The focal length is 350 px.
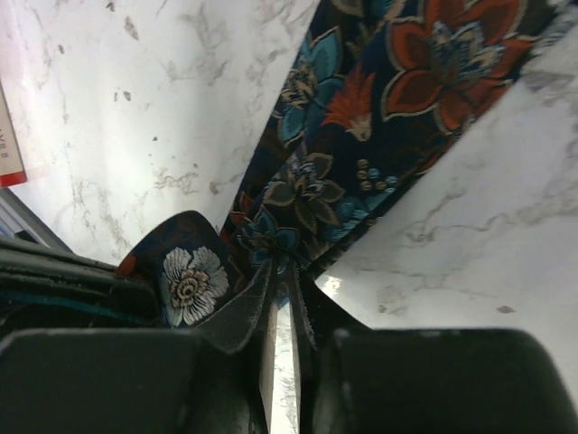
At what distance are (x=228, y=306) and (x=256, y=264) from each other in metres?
0.054

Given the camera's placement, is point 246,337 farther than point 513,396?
Yes

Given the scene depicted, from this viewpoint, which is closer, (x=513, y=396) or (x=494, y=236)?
(x=513, y=396)

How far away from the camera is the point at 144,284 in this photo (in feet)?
0.360

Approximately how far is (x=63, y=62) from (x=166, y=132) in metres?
0.095

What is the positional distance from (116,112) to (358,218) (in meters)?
0.155

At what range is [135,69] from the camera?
0.563ft

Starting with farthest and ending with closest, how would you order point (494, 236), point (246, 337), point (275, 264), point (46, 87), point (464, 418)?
point (46, 87), point (275, 264), point (494, 236), point (246, 337), point (464, 418)

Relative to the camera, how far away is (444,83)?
3.32 inches

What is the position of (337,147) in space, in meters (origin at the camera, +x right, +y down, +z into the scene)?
(0.015, -0.021, 0.107)

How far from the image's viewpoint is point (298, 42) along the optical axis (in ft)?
0.381

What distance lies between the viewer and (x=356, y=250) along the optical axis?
5.27 inches

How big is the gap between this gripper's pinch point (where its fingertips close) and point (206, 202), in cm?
5.6

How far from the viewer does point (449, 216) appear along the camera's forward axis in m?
0.108

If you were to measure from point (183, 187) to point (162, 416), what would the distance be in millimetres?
161

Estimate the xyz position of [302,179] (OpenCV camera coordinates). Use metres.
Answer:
(0.005, -0.013, 0.119)

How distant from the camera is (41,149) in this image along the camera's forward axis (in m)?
0.278

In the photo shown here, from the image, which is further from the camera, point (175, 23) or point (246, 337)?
point (175, 23)

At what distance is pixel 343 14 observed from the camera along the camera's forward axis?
10.0 cm

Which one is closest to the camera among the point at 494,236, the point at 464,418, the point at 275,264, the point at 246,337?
the point at 464,418

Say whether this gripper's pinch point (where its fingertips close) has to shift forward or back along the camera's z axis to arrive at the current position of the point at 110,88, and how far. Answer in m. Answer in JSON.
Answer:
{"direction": "forward", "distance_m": 0.041}

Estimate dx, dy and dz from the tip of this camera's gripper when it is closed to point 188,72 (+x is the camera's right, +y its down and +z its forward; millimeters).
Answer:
(-41, -83, 2)

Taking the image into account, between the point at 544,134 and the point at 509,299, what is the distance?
50 mm

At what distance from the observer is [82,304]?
0.096m

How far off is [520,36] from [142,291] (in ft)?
0.384

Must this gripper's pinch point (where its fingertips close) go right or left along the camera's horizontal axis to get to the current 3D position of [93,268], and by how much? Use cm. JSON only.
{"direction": "left", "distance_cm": 5.4}

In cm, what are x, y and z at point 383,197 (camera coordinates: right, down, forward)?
(2.9, -0.6, 10.7)
